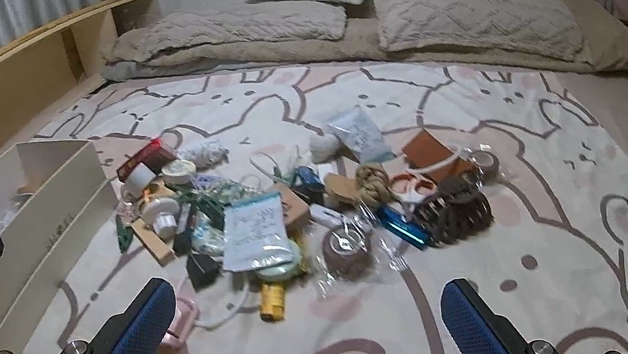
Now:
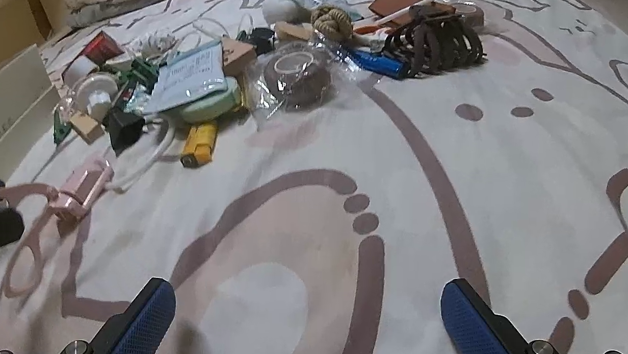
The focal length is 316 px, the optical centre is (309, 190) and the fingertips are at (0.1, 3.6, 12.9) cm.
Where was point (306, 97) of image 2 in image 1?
[354, 274]
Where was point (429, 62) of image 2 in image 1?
[448, 230]
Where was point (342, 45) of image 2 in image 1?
[380, 209]
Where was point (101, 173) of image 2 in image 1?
[191, 313]
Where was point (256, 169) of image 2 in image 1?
[320, 336]
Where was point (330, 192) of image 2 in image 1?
out of view
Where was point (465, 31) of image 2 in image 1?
[480, 204]
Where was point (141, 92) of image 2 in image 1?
[207, 223]
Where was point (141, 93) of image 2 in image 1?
[207, 225]
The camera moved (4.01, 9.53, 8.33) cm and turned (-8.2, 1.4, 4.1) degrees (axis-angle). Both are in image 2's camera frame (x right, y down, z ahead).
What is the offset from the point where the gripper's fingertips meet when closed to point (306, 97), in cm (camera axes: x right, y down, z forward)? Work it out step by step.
Same point in image 1: (354, 274)
Lens distortion: small
Without the rotation = (354, 274) rotated by (8.2, -1.4, -4.1) degrees = (349, 224)
Parallax in y = 224 - 97 = 127 px
Pixels from centre = 224 - 190 = 34 px
Depth = (focal length * move down - pixels from centre * move ahead) / parallax = (316 * 9.53 - 34 * 8.33) / 127 = (3011.48 - 283.22) / 127 = 2728.26 / 127 = 21.5 cm
Right of the camera ~ -0.2 cm
Down from the camera ~ -6.5 cm
Offset = (right, down, depth) - fingertips = (-0.2, -6.5, 21.5) - (0.1, 3.6, 12.9) = (-0.3, -10.1, 8.6) cm
Would the fingertips close on that exact spot? no
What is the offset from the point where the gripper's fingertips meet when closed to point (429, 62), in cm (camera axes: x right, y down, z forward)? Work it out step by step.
Same point in image 1: (448, 230)
Lens distortion: too large to triangulate
Depth by eye ~ 22.6 cm
Right of the camera ~ 9.6 cm
Down from the camera ~ -10.3 cm
Offset = (right, down, depth) - fingertips = (9.6, -10.3, 22.6) - (0.1, 3.6, 12.9) = (9.5, -13.9, 9.7) cm
Would the fingertips close on that exact spot? no
